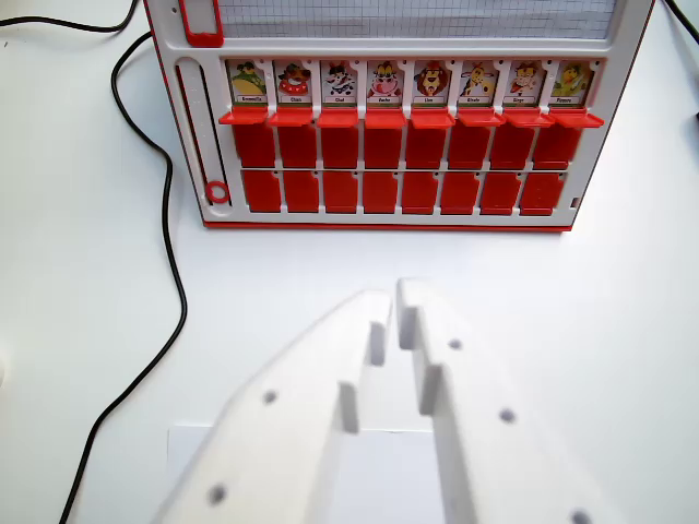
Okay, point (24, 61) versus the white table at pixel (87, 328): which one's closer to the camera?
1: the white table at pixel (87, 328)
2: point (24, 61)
1
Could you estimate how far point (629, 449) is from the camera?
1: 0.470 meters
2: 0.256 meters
2
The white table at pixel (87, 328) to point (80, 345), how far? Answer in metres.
0.013 meters
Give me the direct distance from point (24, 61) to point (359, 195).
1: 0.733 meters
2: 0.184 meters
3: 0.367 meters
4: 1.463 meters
3
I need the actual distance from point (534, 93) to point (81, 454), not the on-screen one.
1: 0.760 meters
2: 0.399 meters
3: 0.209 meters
2
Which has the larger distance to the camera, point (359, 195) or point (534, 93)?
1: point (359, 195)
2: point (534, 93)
1
